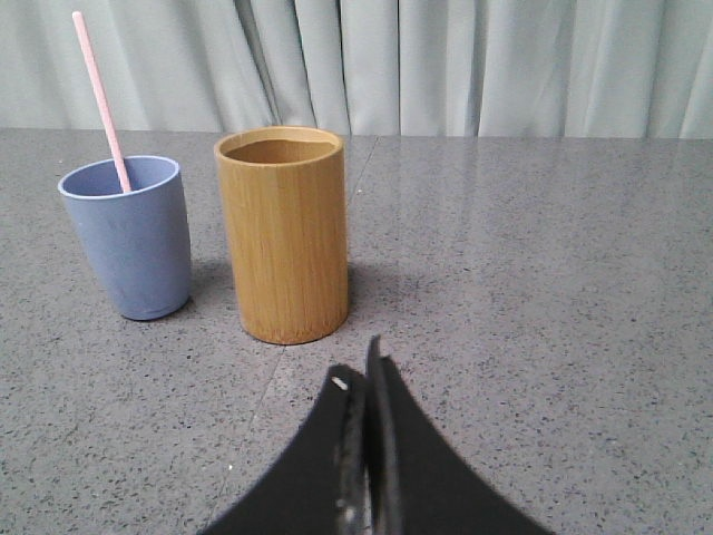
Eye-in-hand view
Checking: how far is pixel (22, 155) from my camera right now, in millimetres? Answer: 767mm
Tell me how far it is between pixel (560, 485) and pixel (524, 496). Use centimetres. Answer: 2.1cm
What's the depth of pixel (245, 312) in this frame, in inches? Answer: 15.0in
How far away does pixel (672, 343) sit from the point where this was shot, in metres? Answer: 0.365m
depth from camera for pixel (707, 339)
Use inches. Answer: 14.5in
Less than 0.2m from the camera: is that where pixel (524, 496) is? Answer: no
